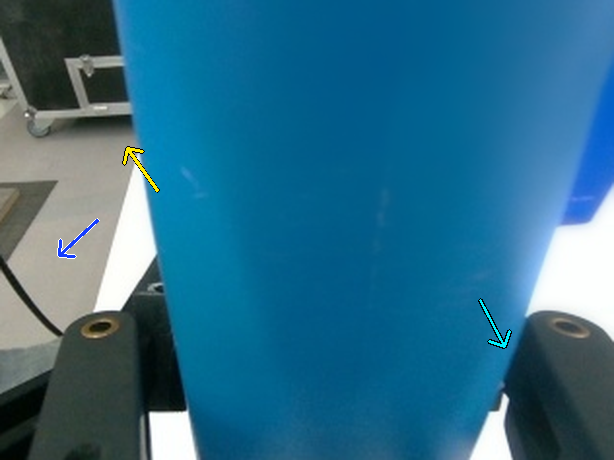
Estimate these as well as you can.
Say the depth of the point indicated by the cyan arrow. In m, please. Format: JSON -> {"estimate_m": 0.07}
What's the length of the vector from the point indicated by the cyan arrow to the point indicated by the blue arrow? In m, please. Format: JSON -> {"estimate_m": 1.50}
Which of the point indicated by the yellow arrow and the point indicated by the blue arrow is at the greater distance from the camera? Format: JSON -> {"estimate": "point indicated by the yellow arrow"}
